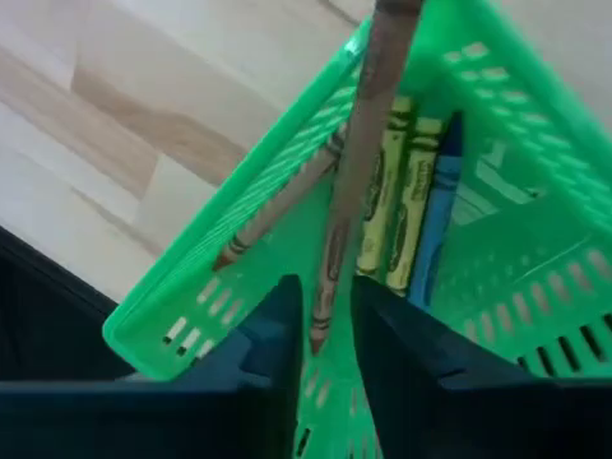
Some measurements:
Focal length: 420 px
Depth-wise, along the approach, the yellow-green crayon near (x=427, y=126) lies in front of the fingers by 49 mm.
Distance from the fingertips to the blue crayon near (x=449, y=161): 68 mm.
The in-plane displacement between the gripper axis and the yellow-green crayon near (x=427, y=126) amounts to 35 mm to the right and 39 mm up.
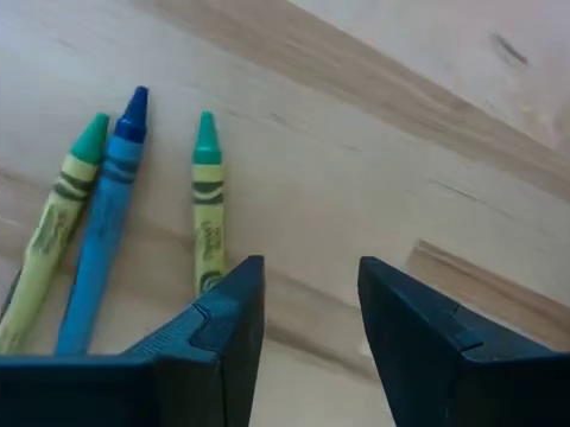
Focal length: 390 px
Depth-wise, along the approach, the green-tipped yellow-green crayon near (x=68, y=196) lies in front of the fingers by 11 mm.
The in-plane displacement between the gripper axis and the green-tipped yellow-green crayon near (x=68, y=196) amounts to 73 mm to the left and 21 mm up.
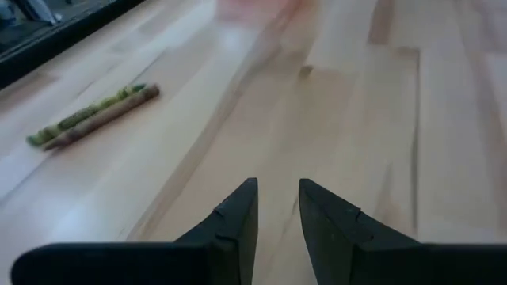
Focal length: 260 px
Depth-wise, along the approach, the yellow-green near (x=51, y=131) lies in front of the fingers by 80 mm.
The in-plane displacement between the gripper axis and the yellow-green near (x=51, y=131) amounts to 159 mm to the left and 2 mm up.
